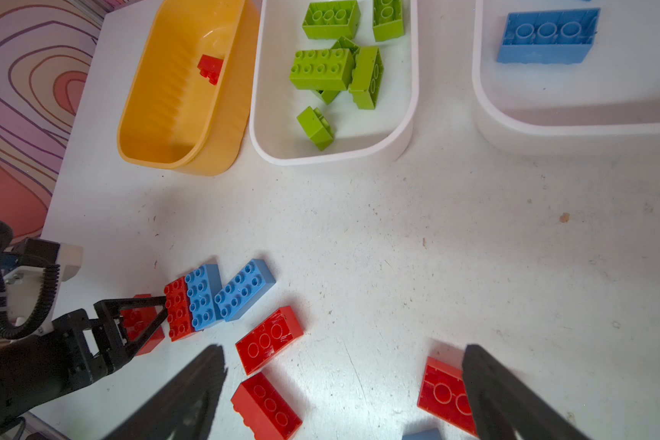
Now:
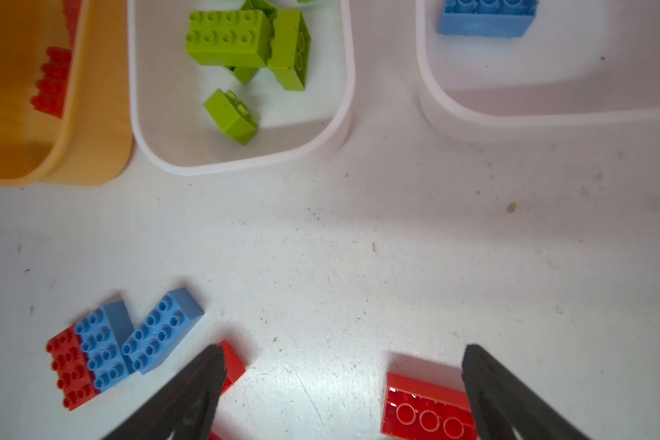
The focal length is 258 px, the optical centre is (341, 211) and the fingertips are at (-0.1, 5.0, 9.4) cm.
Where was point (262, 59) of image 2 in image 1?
[344, 84]
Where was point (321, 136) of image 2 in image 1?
[386, 139]
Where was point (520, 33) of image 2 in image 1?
[579, 60]
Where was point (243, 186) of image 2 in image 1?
[317, 183]
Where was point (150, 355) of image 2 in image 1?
[234, 306]
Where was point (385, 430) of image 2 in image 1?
[421, 405]
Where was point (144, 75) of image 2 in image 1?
[261, 95]
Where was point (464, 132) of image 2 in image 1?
[514, 142]
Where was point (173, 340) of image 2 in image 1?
[251, 298]
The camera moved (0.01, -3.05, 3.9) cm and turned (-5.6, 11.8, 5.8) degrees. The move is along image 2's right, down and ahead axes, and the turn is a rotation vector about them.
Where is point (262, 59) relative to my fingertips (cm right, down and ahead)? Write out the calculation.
Same point in image 1: (344, 84)
Lens distortion: small, but non-square pixels can throw off triangulation
Depth ≈ 20.4 cm
Right of the camera ≈ -6.3 cm
Down from the camera ≈ -11.2 cm
Offset = (right, down, depth) − fingertips = (-6.3, -11.2, 20.4) − (-0.1, 5.0, 9.4) = (-6.2, -16.2, 11.0) cm
Between the fingers? no
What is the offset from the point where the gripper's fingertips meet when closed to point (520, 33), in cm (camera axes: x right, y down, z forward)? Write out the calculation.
Same point in image 1: (579, 60)
Lens distortion: small
Without the rotation = (579, 60) rotated by (5.6, -11.8, -5.8) degrees = (491, 30)
Parallax in x = 491 − 520 = -29 px
Pixels from centre = 491 − 341 = 150 px
Depth = (focal length × move right − pixels from centre × move ahead) / parallax = (258 × 0.01 − 150 × 3.9) / (-29) = (2.58 − 585) / (-29) = -582.42 / (-29) = 20.1 cm
Right of the camera ≈ 14.0 cm
Down from the camera ≈ -13.0 cm
Offset = (right, down, depth) − fingertips = (14.0, -13.0, 20.1) − (-0.1, 5.0, 9.4) = (14.1, -18.0, 10.7) cm
Between the fingers? no
